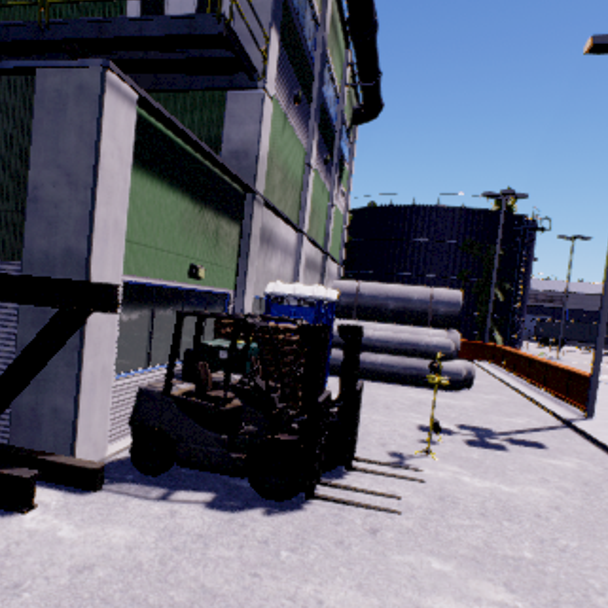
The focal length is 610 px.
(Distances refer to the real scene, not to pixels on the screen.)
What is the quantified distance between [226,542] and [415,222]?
52971 millimetres

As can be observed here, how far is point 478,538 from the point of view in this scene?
713cm

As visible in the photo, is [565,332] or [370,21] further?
[565,332]

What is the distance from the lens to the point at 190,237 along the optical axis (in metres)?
11.4

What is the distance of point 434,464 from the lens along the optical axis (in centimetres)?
1045

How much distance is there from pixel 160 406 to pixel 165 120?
4466mm

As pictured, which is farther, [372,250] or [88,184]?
[372,250]

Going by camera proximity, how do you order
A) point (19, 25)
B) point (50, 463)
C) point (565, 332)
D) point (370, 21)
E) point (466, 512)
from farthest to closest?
point (565, 332)
point (370, 21)
point (19, 25)
point (466, 512)
point (50, 463)

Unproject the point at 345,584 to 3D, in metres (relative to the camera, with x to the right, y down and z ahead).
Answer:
(0.34, 2.52, 5.41)

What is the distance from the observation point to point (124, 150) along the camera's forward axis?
785cm

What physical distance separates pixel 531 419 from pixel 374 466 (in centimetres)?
876

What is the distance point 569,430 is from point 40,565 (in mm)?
14050

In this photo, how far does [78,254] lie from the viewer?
7190mm

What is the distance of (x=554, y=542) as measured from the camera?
7.39 meters

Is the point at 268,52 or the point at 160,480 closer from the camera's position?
the point at 160,480

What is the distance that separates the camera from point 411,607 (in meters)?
5.19

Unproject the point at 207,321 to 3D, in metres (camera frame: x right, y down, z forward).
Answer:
(-2.24, 0.41, 13.38)

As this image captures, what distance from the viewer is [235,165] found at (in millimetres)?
15180

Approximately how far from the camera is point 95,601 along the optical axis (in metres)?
4.38

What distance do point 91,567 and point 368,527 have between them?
10.7 ft

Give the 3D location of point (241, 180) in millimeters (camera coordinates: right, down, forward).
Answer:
(-1499, -2724, 13685)

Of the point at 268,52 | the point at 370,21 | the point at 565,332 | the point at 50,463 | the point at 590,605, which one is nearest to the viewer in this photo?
the point at 590,605

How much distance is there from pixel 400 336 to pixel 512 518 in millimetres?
14523
